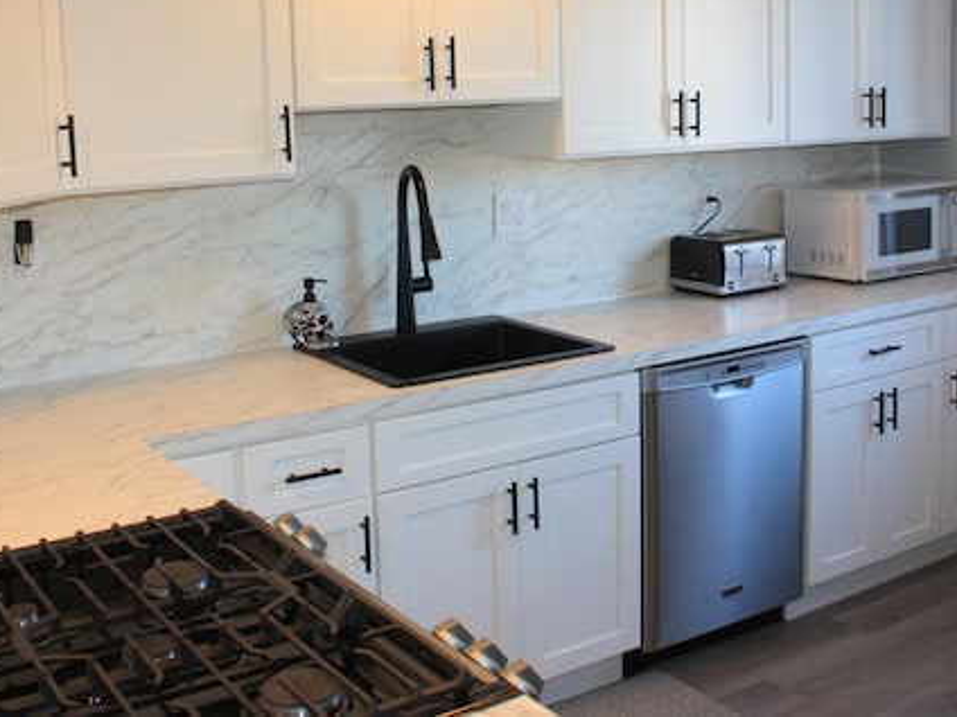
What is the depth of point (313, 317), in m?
3.342
